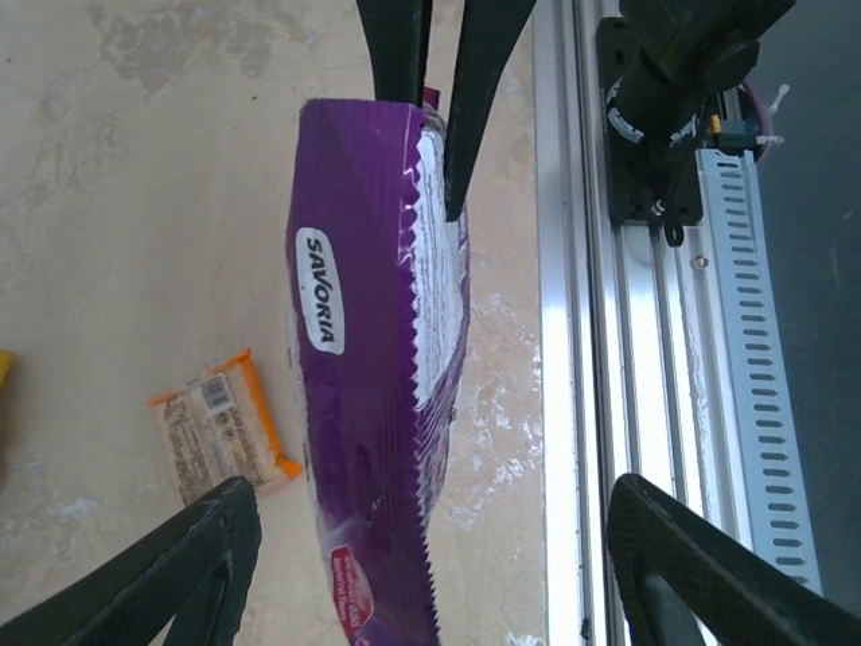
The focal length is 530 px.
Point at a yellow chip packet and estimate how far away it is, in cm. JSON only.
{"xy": [217, 427], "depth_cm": 33.7}
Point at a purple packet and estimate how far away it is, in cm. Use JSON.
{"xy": [378, 261], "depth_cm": 8.2}
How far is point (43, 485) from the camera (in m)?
0.340
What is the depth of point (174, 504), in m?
0.337
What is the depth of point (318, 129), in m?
0.080
